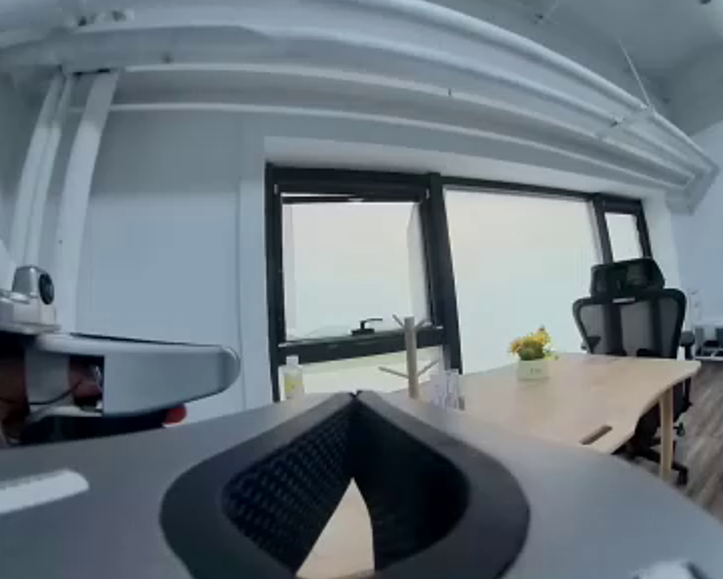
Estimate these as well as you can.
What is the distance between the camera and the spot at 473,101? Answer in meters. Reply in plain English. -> The estimated depth of the spot at 473,101 from the camera is 1.28 m.
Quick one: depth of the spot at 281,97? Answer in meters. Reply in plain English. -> From the look of it, the spot at 281,97 is 1.13 m from the camera.
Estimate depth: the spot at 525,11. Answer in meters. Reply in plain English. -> Along the camera's viewing axis, the spot at 525,11 is 1.54 m out.
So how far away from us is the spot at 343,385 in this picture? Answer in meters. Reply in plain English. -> The camera's distance to the spot at 343,385 comes out to 1.47 m.
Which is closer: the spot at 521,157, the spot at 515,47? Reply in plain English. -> Between the spot at 521,157 and the spot at 515,47, the one that comes first in depth is the spot at 515,47.
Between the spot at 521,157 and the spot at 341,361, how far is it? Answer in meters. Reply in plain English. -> The 3D distance between the spot at 341,361 and the spot at 521,157 comes to 1.50 m.
